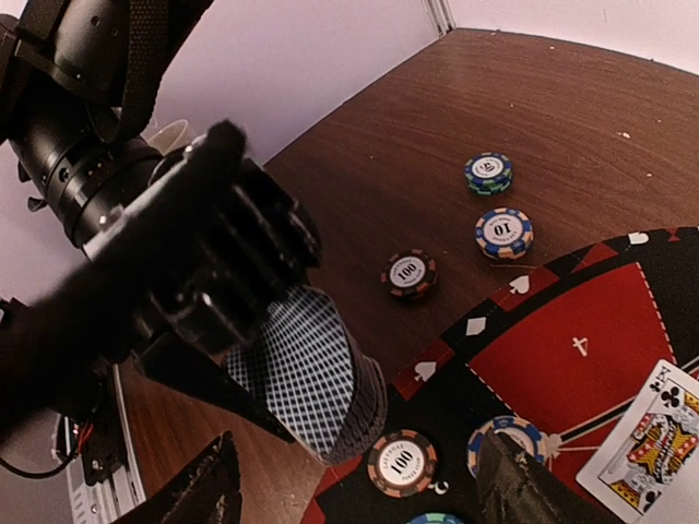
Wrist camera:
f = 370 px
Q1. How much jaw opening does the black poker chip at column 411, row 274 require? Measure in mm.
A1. The physical width of the black poker chip at column 411, row 274 comes out to 39 millimeters.

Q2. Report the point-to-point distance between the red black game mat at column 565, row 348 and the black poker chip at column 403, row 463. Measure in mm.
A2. The estimated distance from the black poker chip at column 403, row 463 to the red black game mat at column 565, row 348 is 114 millimeters.

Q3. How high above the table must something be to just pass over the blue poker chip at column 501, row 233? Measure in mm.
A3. Measured up from the table, the highest point of the blue poker chip at column 501, row 233 is at 18 millimeters.

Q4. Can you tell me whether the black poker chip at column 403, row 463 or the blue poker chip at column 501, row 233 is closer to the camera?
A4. Of the black poker chip at column 403, row 463 and the blue poker chip at column 501, row 233, nearest the camera position is the black poker chip.

